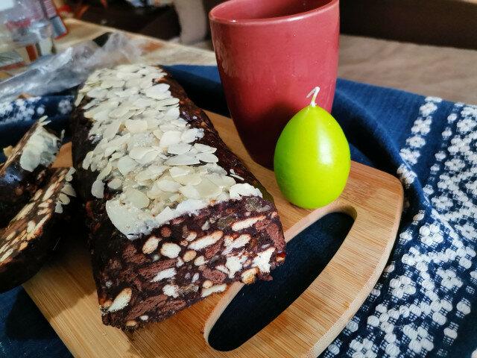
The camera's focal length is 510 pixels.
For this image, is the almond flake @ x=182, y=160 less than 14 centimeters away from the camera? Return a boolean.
false

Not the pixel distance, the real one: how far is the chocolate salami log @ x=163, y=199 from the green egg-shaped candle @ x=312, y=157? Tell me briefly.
Looks like 8.7 centimeters.

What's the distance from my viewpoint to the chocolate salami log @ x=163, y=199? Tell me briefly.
25.9 centimeters, roughly.

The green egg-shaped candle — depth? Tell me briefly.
I'd say 28.9 centimeters.

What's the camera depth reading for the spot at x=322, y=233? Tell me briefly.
I'd say 31.8 centimeters.

